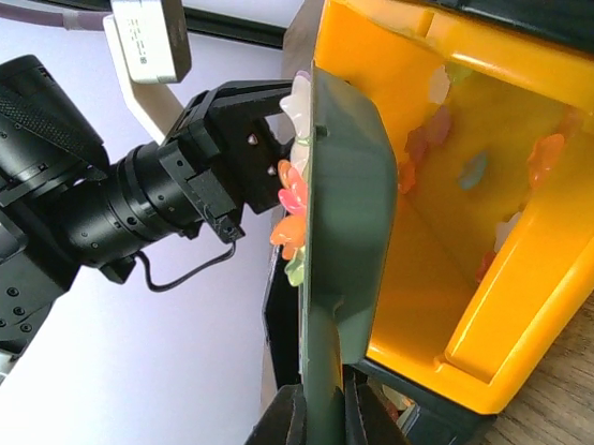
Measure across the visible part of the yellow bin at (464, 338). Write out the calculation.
True size ≈ 11.9 cm
Edge pixels: (409, 379), (516, 33)
Size in pixels = √((516 − 409)² + (379 − 33)²) = 362 px
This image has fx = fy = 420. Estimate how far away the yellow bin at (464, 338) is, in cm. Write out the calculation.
Distance from the camera = focal length × true size / size in pixels = 420 × 11.9 / 362 = 13.8 cm
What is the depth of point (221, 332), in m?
0.770
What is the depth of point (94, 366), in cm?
70.4
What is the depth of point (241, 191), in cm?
24.3
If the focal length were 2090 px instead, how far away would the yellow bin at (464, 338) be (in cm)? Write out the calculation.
Distance from the camera = focal length × true size / size in pixels = 2090 × 11.9 / 362 = 68.7 cm
